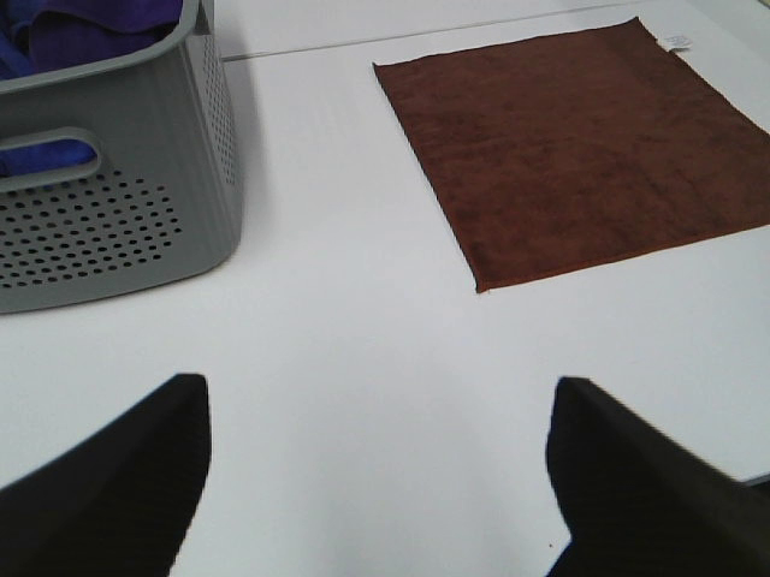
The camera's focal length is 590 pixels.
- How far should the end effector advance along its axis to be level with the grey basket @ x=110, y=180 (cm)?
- 27.4 centimetres
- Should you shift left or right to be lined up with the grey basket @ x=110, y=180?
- Left
